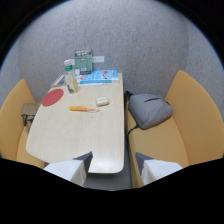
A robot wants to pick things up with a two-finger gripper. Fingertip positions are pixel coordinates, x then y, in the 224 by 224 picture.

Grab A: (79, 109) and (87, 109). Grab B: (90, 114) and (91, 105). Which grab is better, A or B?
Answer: B

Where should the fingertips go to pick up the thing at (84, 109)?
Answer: [[82, 114], [85, 105]]

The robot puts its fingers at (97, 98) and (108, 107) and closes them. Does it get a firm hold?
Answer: Yes

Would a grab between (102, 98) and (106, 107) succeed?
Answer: Yes

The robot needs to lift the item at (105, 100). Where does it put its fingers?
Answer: [[93, 104], [109, 100]]

